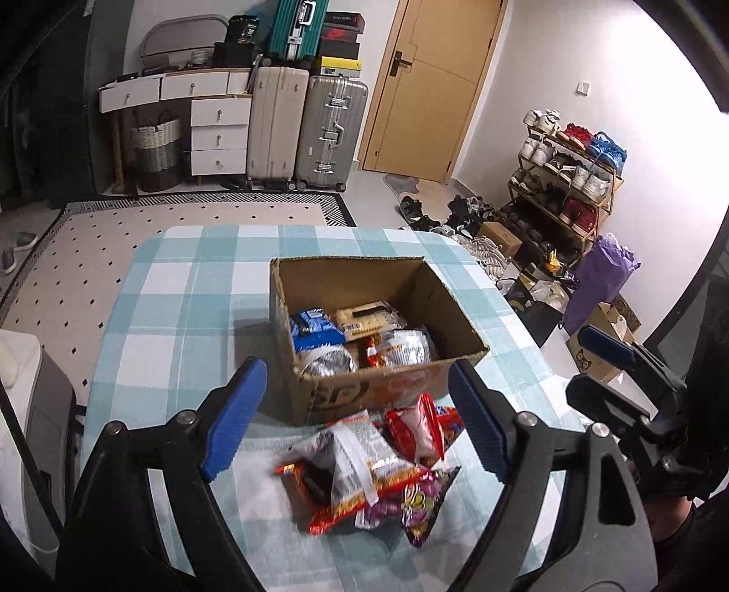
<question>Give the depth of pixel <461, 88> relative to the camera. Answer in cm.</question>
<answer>roughly 202.3 cm</answer>
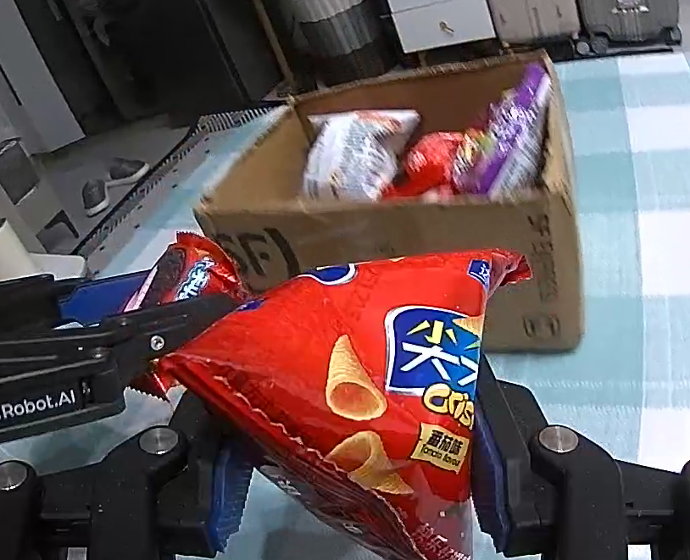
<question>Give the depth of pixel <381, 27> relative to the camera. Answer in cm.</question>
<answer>roughly 211.2 cm</answer>
